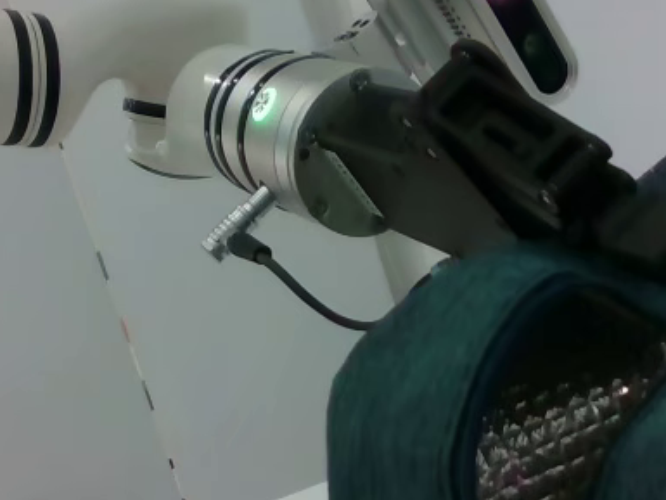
sensor-to-spot at pixel (11,267) distance:
118.4 centimetres
sensor-to-spot at pixel (211,38) distance:
44.4 centimetres
sensor-to-spot at pixel (106,137) distance:
116.9 centimetres
